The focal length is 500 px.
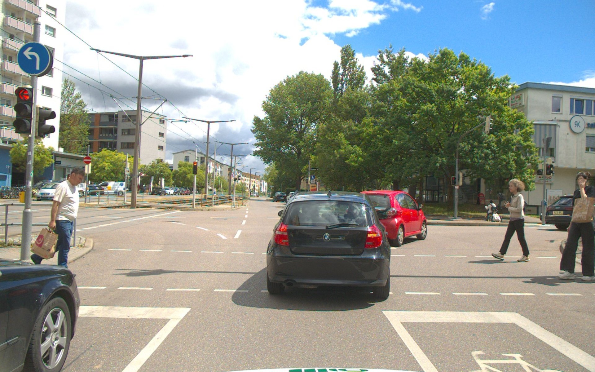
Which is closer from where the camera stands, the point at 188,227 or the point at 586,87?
the point at 188,227

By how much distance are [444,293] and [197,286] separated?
3678 millimetres

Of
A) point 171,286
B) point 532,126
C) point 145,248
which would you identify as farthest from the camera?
point 532,126

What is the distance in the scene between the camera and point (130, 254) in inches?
418

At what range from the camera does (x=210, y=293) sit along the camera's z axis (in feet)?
23.3

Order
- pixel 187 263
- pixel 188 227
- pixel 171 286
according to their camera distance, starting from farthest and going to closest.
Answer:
pixel 188 227 > pixel 187 263 > pixel 171 286

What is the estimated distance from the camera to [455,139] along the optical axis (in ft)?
116

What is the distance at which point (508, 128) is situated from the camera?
36.6 m

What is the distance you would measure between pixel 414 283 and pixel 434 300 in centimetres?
112

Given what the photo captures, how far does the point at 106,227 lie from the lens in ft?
56.9

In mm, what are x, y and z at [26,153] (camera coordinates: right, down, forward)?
(-26217, -2623, 47522)

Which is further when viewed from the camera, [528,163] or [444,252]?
[528,163]

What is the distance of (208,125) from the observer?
206 feet

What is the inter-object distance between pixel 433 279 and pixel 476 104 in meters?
30.7

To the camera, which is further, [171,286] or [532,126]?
[532,126]

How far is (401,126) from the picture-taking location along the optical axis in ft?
126

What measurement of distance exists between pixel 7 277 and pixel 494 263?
9.45 m

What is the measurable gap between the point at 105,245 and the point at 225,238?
11.4 ft

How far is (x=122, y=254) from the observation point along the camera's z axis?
1060cm

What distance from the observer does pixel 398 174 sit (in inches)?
1496

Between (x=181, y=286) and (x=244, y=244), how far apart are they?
5523 mm

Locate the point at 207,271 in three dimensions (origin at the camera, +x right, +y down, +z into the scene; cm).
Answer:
(-167, 149, 881)

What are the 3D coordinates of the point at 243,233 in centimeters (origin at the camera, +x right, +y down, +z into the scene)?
(-192, 157, 1639)
